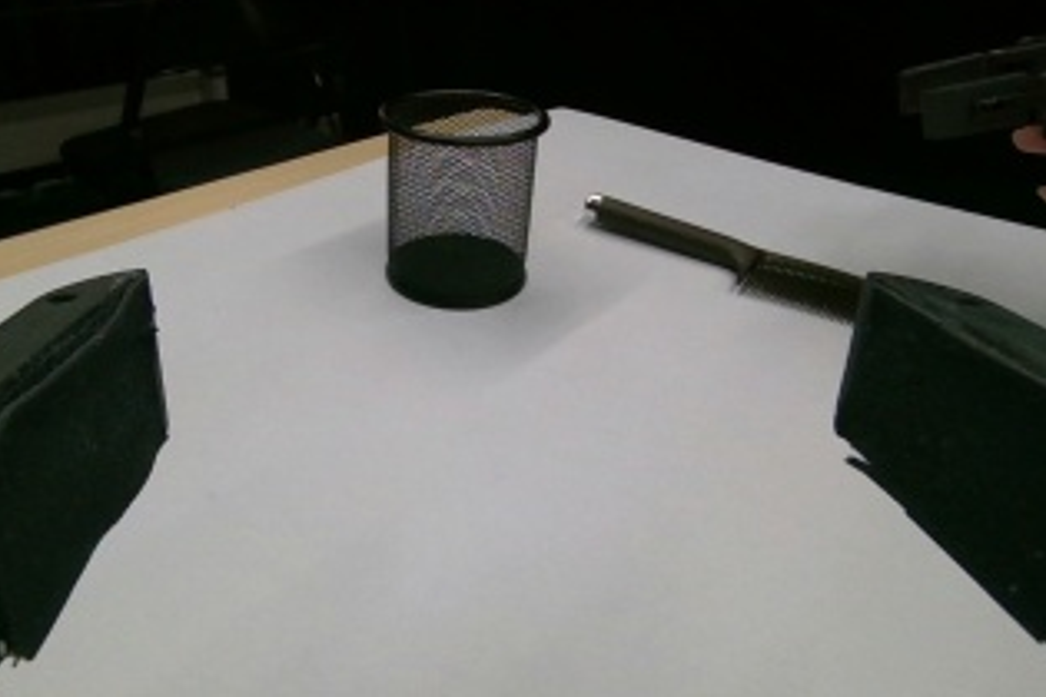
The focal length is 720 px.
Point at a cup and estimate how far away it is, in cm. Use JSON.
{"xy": [456, 190], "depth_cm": 36.2}
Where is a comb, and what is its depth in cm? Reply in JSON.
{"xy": [798, 283], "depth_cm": 42.3}
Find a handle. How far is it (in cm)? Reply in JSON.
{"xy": [629, 220], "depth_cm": 47.7}
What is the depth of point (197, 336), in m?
0.37
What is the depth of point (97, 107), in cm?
165.5
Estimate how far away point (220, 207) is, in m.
0.55
